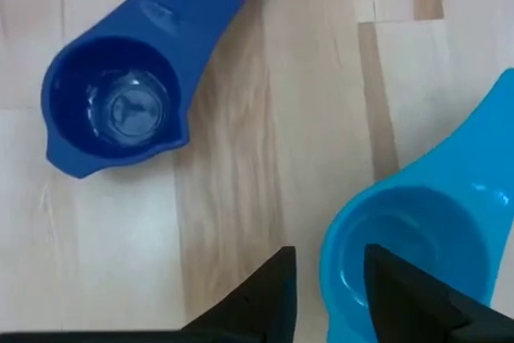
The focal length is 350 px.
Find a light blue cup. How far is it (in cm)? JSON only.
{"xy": [436, 212], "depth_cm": 13.8}
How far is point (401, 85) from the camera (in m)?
0.169
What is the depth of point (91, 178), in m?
0.154
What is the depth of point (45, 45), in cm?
15.6
